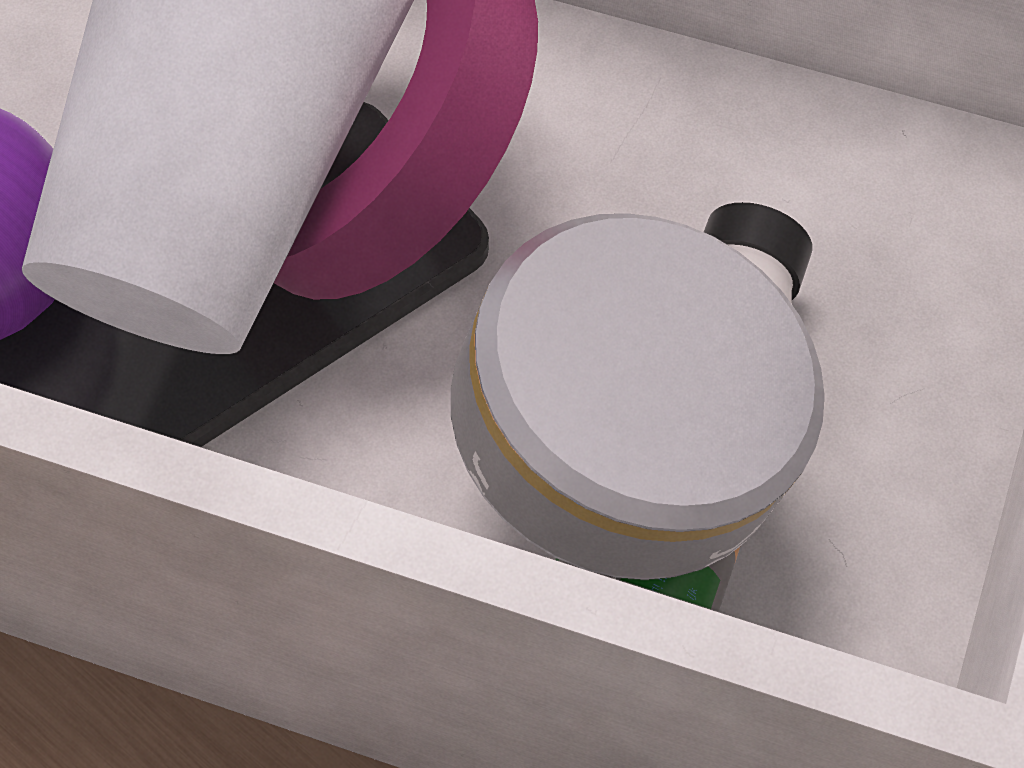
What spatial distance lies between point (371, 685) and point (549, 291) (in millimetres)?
100

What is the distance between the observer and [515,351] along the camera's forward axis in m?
0.467

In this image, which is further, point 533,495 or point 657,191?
point 657,191

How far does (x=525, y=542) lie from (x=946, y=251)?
15.2cm

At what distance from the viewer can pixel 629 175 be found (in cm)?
60.4

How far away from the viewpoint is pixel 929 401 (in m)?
0.566

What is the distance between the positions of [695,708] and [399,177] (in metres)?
0.160

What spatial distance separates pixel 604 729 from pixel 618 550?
44mm

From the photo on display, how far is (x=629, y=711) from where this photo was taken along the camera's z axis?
1.415 ft

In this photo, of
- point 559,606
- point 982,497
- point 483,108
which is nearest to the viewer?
point 559,606

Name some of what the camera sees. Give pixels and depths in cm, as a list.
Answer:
- can (635, 396): 46.9 cm

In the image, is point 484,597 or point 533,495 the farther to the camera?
point 533,495

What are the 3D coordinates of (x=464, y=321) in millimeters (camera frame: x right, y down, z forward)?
(-13, -18, 579)

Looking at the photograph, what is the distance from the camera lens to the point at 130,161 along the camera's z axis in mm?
477

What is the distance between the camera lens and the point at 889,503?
1.805 ft

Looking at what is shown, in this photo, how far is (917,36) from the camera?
596 mm

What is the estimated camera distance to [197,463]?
424 millimetres

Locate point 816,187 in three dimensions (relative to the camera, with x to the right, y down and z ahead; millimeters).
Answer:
(89, -58, 602)
